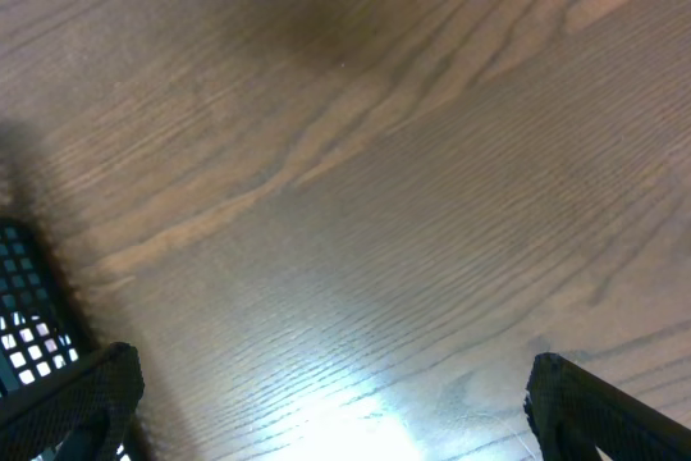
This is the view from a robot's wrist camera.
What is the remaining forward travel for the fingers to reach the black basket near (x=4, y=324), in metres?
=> 0.130 m.
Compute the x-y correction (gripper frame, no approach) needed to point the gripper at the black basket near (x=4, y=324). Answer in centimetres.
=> 20.0 cm to the left and 8.6 cm down.
